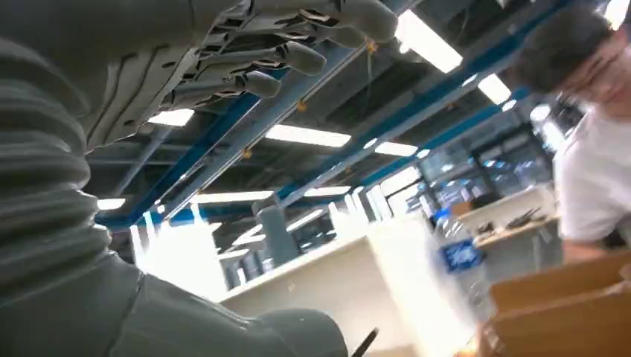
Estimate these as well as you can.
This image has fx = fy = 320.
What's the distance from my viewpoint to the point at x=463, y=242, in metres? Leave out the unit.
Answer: 0.592
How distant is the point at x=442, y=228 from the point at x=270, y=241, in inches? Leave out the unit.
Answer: 17.2
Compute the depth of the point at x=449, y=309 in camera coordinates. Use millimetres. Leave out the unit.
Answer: 567
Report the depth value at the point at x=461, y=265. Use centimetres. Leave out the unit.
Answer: 58.5
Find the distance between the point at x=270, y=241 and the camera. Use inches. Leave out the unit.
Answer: 33.3
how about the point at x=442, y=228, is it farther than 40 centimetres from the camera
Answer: Yes
